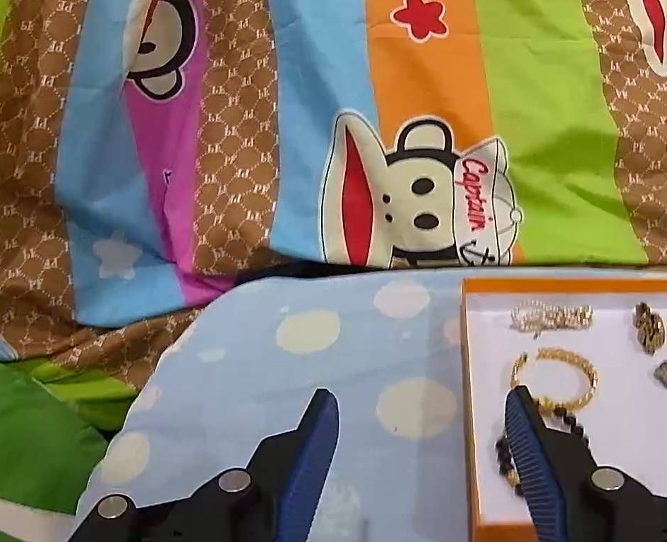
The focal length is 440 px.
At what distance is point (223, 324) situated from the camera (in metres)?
0.366

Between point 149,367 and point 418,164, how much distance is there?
39.8 centimetres

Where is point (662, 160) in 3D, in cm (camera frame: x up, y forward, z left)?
(13.8, 39.3, -38.1)

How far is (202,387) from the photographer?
0.989 feet

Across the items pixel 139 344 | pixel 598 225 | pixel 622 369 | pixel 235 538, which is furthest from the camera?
pixel 139 344

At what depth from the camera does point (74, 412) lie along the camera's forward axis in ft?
1.353

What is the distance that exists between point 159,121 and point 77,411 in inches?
14.50

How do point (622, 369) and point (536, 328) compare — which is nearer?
point (622, 369)

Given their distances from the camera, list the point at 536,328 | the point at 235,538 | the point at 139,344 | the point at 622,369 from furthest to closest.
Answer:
the point at 139,344, the point at 536,328, the point at 622,369, the point at 235,538

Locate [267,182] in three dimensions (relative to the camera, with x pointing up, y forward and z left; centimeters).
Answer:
(10.1, 48.9, 7.8)

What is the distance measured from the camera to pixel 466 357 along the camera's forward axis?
251mm

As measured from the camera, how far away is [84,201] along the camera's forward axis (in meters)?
0.429

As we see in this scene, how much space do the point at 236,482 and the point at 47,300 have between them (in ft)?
1.530

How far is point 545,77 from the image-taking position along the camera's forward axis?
42.0 cm

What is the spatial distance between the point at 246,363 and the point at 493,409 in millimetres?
179

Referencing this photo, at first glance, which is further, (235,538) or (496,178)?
(496,178)

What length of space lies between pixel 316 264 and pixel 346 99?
17.7cm

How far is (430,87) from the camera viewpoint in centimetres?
43.4

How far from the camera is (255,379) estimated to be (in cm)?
30.1

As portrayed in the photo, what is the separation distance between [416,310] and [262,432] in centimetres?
15.8

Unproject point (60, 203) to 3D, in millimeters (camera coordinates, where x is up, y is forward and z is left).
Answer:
(75, 413, 311)

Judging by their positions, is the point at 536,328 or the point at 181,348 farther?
the point at 181,348

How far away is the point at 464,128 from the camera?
43.7 cm
